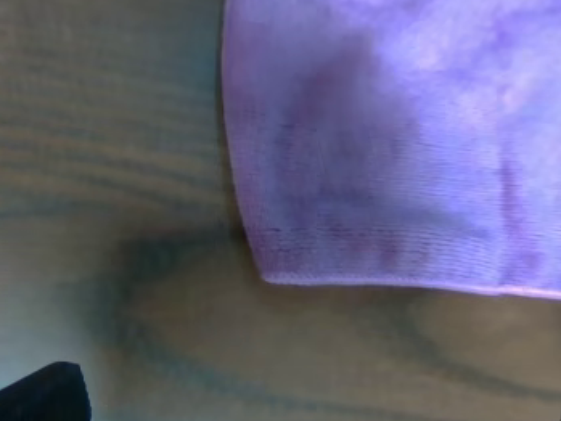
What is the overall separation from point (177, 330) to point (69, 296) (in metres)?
0.038

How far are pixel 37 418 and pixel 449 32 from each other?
22.7cm

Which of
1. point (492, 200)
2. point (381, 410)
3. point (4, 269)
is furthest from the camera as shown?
point (492, 200)

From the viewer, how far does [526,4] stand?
0.834ft

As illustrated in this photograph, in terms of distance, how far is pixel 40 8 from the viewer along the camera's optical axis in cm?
20.0

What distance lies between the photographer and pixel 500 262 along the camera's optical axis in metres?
0.218

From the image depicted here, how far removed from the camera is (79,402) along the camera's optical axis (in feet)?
0.323

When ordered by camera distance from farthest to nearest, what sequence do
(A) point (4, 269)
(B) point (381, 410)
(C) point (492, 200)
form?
(C) point (492, 200) > (B) point (381, 410) > (A) point (4, 269)

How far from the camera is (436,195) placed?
0.218 metres

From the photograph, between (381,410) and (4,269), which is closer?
(4,269)

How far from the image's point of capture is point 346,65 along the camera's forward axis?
225mm

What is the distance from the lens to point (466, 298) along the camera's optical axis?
22.1 centimetres

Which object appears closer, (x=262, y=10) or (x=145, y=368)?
(x=145, y=368)

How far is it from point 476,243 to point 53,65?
0.179 meters

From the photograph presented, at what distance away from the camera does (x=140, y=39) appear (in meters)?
0.207

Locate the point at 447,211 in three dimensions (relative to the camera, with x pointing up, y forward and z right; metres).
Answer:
(0.000, 0.218, 0.071)

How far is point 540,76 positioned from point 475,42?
3.9 centimetres

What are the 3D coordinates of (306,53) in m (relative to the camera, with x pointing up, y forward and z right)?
(0.067, 0.221, 0.011)

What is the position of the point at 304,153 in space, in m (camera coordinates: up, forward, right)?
(0.023, 0.212, 0.010)

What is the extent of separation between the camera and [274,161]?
20.6 centimetres

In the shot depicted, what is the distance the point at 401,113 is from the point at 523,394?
0.440 ft

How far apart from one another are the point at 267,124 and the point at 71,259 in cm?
8.8
